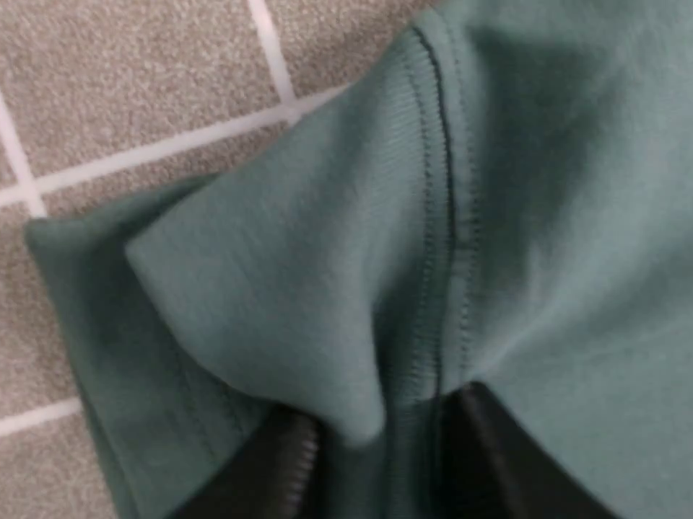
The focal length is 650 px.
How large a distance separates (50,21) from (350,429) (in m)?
0.09

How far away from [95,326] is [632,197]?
0.09 meters

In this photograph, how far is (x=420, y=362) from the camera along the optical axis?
106 mm

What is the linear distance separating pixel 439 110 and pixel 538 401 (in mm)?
55

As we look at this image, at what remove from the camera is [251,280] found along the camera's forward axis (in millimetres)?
103

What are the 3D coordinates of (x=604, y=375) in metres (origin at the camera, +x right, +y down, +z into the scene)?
(0.047, 0.021, 0.117)

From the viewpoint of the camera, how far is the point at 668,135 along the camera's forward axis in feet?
0.35

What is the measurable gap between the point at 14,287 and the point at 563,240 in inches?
3.75

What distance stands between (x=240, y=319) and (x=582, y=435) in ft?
0.22

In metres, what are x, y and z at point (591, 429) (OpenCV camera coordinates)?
(0.045, 0.032, 0.119)

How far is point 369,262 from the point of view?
0.10 meters

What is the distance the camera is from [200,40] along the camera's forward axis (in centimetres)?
11.4

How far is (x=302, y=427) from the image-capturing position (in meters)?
0.10

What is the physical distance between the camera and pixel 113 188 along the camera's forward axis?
0.12 metres

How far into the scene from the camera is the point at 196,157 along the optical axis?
11.6cm

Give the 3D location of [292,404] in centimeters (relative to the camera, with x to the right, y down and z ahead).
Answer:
(-0.8, 2.3, 10.2)

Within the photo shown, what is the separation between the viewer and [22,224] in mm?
118
